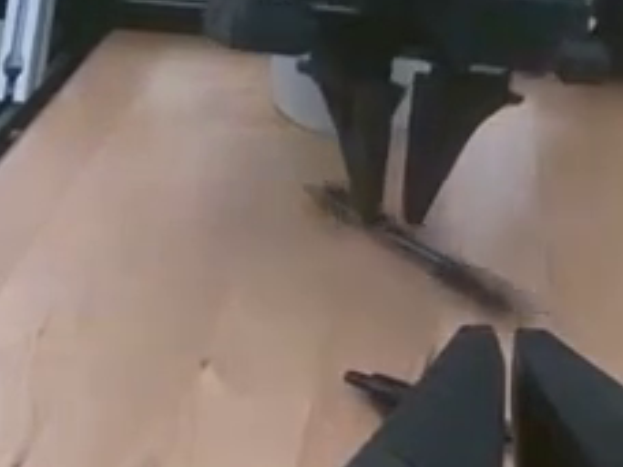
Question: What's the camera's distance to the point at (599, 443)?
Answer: 2.8 inches.

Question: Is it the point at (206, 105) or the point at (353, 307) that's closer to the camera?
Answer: The point at (353, 307).

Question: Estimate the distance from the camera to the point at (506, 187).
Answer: 17.9 inches.

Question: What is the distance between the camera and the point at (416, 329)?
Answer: 14.6 inches.

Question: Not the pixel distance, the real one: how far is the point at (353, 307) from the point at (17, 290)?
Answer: 5.7 inches.

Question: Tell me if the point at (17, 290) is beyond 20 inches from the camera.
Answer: No.

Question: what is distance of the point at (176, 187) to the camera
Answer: 18.2 inches.

